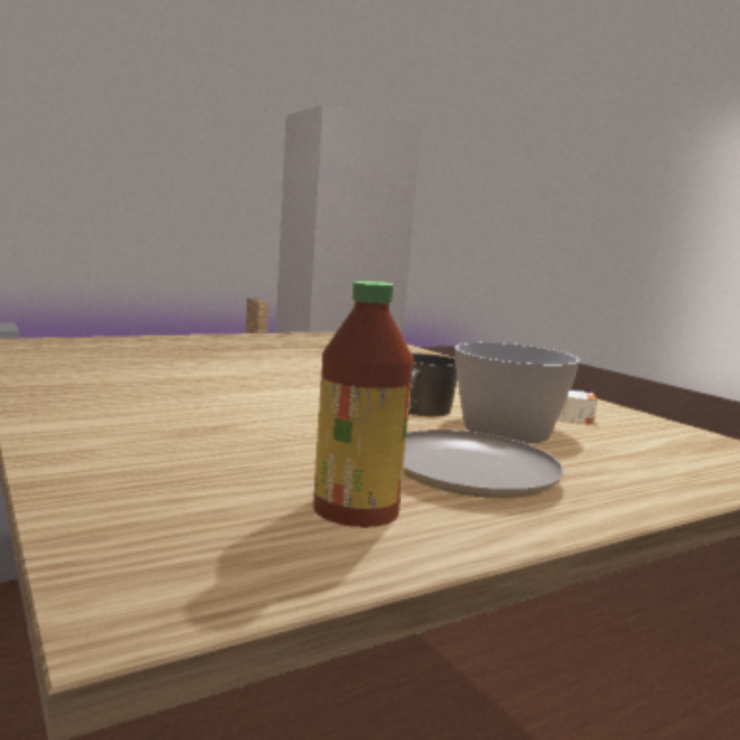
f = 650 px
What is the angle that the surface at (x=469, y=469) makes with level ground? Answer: ~0 deg
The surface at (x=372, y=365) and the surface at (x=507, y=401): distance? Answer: ~0.289 m
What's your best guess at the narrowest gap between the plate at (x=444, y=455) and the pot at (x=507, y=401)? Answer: ~0.036 m
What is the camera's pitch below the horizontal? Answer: ~11 deg
